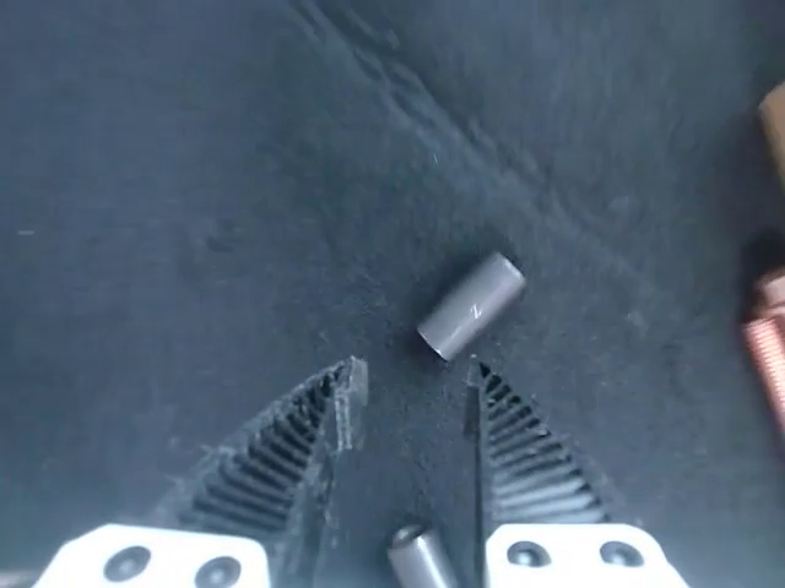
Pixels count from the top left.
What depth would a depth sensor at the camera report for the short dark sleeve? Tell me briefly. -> About 177mm from the camera.
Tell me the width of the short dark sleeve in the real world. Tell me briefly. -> Close to 16mm.
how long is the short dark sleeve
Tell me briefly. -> Probably 38mm.
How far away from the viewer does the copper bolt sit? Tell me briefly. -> Its depth is about 176mm.
